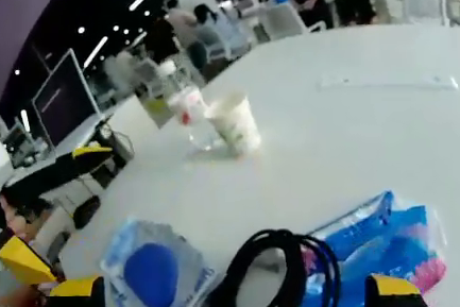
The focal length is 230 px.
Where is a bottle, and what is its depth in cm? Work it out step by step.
Location: (187, 105)
Opposite edges: (172, 112), (202, 97)
Size in pixels = √((202 - 172)² + (112 - 97)²) = 34 px
Actual size ≈ 5.5 cm
Distance = focal length × actual size / size in pixels = 230 × 5.5 / 34 = 37.2 cm
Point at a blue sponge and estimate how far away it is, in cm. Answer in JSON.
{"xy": [151, 268], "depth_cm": 24.4}
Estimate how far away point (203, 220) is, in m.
0.283
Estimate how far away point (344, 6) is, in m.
1.577
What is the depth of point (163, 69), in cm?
31.6
